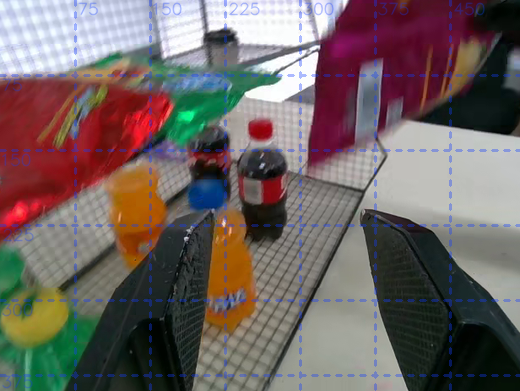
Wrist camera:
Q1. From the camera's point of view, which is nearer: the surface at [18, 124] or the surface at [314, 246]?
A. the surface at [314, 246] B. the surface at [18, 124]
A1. B

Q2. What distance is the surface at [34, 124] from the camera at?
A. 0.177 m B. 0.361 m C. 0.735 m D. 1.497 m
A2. A

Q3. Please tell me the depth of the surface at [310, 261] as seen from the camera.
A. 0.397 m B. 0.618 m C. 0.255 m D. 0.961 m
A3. A

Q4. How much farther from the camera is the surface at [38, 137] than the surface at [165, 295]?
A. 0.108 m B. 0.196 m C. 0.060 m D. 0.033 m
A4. A

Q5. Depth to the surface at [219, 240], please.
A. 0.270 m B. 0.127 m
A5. A

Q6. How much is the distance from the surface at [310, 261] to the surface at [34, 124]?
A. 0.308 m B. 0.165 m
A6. A

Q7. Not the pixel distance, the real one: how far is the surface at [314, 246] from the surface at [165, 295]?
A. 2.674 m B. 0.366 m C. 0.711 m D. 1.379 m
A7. B

